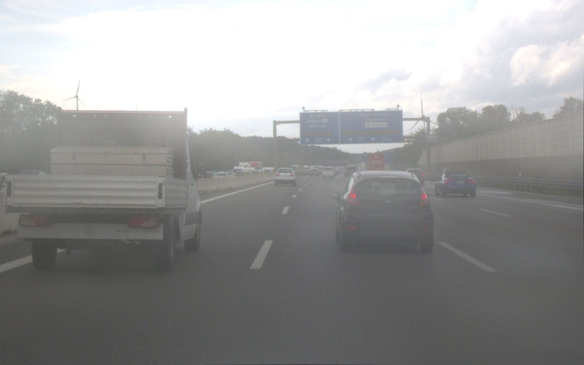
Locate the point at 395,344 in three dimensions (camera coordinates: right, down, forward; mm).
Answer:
(924, 1441, 9135)

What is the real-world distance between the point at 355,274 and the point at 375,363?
6.76m

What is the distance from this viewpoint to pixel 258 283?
45.0ft

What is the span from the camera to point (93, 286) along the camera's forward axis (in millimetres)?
12541

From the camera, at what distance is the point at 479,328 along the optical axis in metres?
10.1

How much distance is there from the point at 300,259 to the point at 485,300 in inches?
218

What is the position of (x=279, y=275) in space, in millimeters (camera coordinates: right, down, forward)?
(-143, 1360, 14826)

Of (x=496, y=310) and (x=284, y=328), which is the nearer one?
(x=284, y=328)

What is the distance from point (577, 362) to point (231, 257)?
986cm

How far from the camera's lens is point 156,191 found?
12054 millimetres

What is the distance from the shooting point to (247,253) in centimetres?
1869

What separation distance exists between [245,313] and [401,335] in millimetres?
1955

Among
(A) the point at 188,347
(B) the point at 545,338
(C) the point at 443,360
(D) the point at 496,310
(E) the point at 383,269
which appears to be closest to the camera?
(C) the point at 443,360

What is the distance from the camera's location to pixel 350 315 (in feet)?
35.3

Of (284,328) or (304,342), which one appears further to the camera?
(284,328)

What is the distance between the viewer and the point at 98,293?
12351mm

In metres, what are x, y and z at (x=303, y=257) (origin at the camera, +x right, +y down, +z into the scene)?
(0.22, 1.28, 17.03)

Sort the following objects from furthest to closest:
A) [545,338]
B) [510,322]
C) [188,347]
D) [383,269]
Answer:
[383,269], [510,322], [545,338], [188,347]

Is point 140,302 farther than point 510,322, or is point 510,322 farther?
point 140,302

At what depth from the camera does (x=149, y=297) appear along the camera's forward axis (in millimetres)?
12119

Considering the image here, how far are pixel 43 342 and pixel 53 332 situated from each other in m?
0.47

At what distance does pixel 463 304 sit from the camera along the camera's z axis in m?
12.0

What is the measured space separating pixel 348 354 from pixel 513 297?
4.32 metres
